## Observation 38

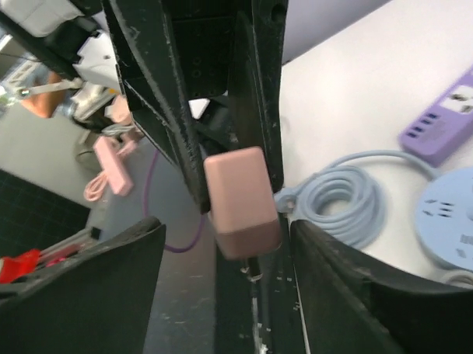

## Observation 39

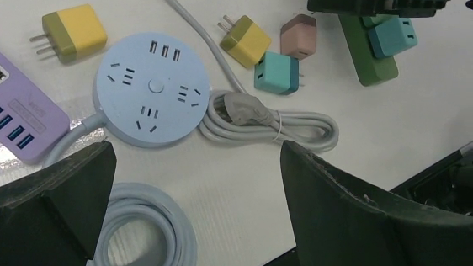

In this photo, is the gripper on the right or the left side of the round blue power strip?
right
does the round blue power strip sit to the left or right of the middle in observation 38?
right
